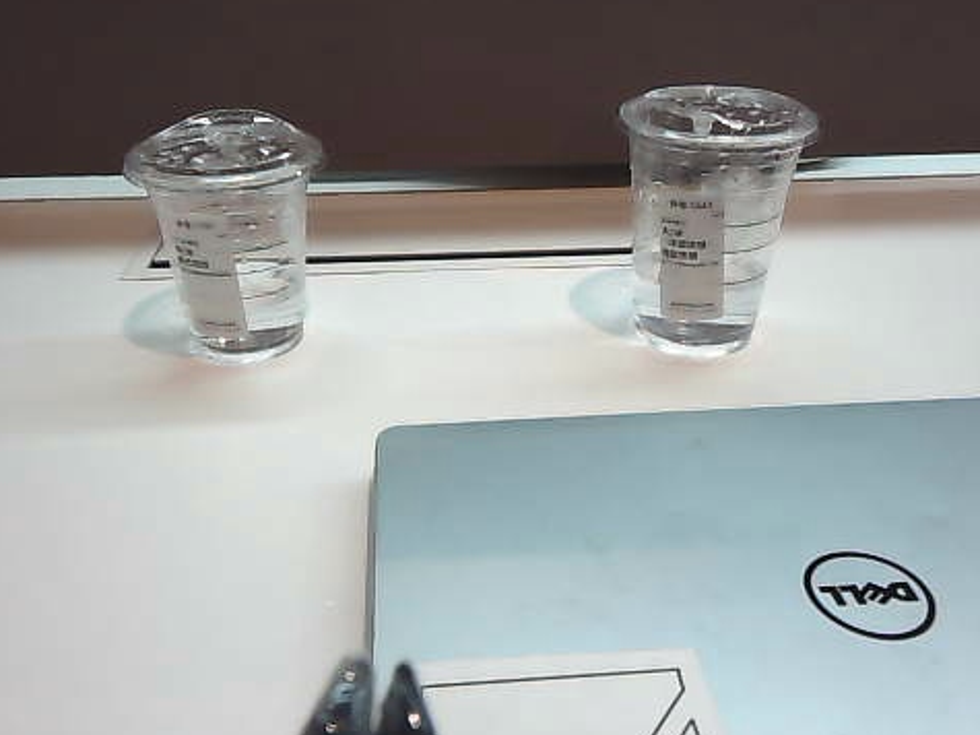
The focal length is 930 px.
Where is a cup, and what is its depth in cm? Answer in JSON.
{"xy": [712, 147], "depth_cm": 44.1}
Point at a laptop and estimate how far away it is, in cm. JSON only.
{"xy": [882, 577], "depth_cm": 32.0}
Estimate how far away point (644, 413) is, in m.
0.413
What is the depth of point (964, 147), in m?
0.746
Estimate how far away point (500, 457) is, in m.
0.385
